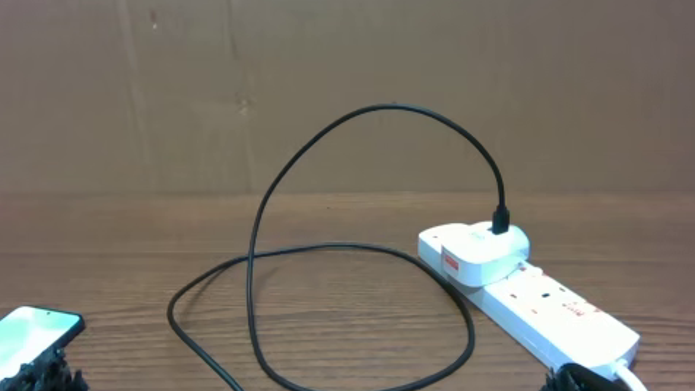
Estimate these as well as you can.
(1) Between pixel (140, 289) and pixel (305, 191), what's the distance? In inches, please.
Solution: Close to 10.5 inches.
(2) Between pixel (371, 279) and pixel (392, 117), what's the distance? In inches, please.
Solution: Close to 9.4 inches.
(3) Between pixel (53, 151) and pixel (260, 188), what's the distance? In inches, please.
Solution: Close to 11.8 inches.
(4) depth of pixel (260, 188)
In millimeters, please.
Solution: Around 648 millimeters.
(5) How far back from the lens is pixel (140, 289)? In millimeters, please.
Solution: Pixel (140, 289) sits about 442 millimeters away.
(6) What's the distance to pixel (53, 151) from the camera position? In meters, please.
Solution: Close to 0.644 meters.
